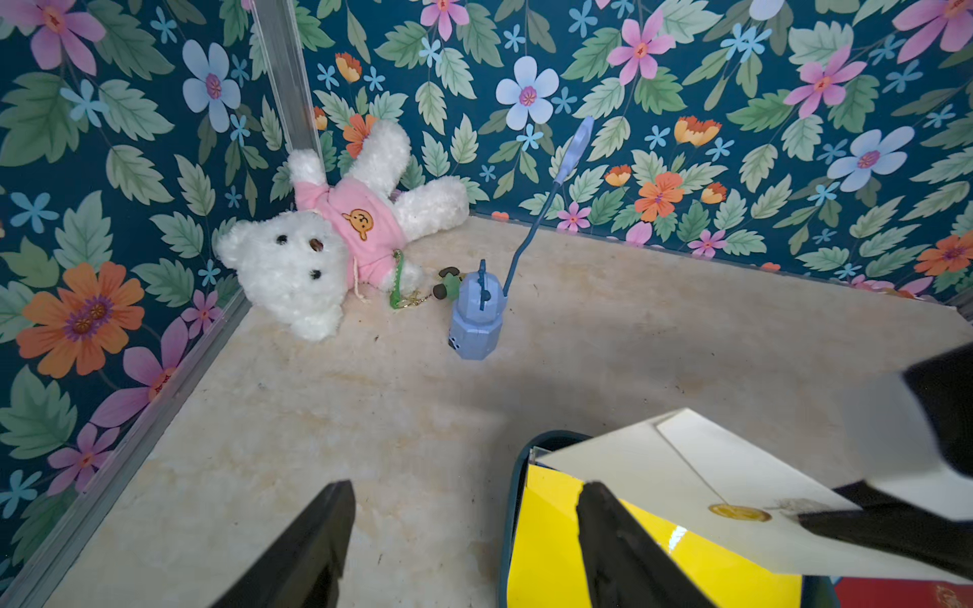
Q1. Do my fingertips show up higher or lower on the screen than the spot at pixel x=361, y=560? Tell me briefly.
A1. The fingertips are higher in the 2D image.

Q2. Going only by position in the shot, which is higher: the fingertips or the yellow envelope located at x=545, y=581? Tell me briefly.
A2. The fingertips are higher in the shot.

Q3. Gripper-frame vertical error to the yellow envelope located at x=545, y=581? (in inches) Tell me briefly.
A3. It's 7.1 inches down.

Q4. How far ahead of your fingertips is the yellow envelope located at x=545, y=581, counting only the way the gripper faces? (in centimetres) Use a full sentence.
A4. The remaining forward travel before the fingers are even with the yellow envelope located at x=545, y=581 is 6.8 centimetres.

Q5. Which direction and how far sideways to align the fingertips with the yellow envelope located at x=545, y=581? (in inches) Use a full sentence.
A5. Measured left/right from the fingertips, the yellow envelope located at x=545, y=581 sits 2.0 inches to the right.

